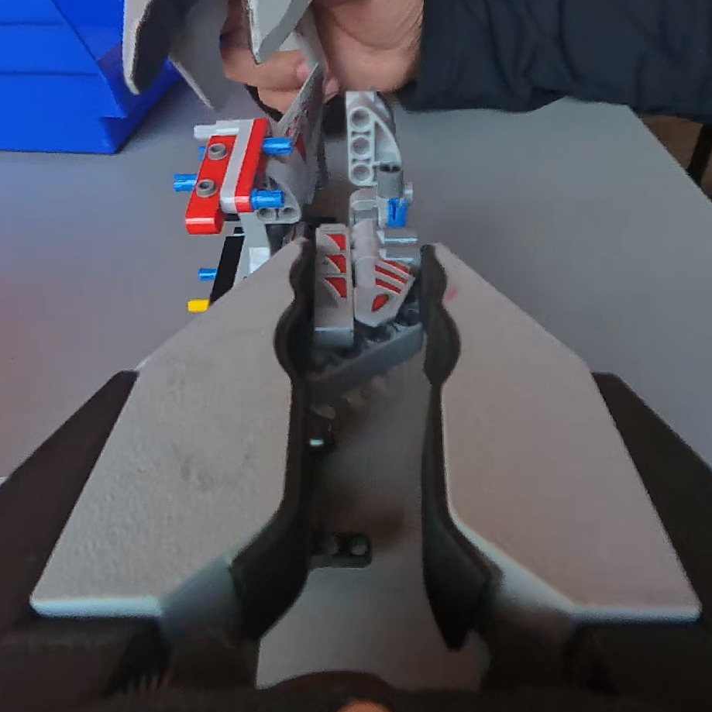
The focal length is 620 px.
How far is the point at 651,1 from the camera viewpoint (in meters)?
0.319

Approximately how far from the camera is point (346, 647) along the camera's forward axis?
0.177 m

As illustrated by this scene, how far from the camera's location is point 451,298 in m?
0.111

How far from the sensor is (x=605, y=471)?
7.9cm

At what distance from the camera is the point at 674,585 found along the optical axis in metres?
0.067

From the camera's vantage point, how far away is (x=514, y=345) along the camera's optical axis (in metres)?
0.099

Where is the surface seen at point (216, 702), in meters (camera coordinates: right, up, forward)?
(-0.011, -0.028, 0.055)

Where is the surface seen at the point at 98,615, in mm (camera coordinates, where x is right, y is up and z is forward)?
(-26, -26, 66)

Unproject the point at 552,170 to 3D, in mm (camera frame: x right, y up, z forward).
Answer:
(103, 99, 316)

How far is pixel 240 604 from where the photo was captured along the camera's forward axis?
7.2 cm

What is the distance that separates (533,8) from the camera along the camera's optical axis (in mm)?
326

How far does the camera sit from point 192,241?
0.300m
